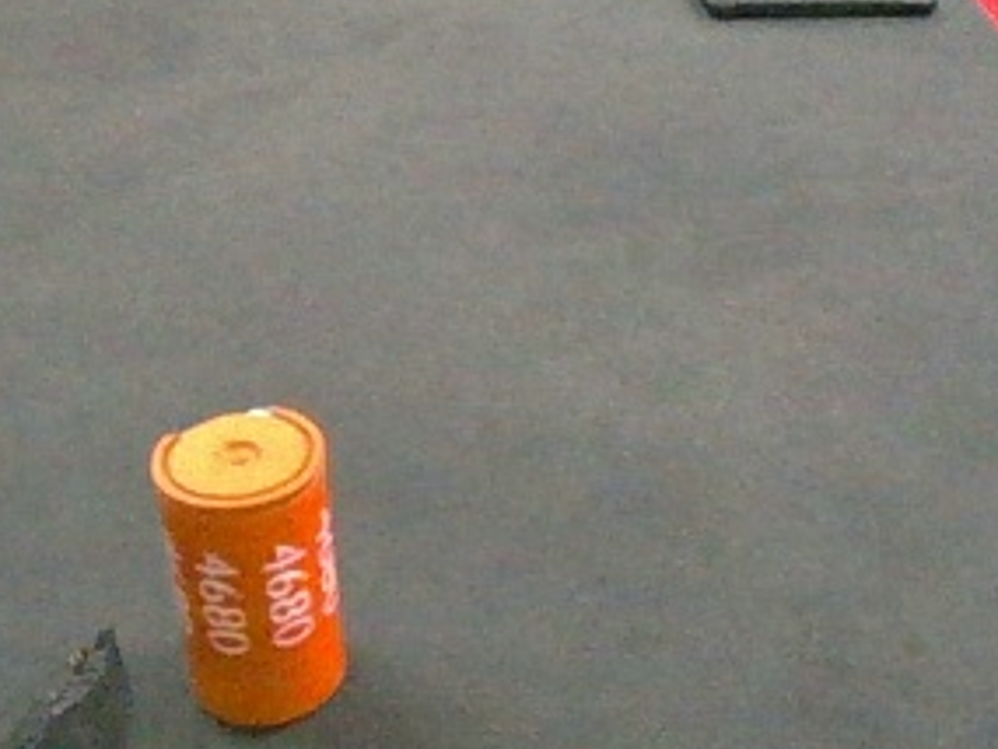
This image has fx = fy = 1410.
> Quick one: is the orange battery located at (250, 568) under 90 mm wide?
yes
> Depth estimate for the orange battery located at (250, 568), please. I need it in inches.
approx. 14.3 in
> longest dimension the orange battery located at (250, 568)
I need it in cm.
approx. 8.9 cm
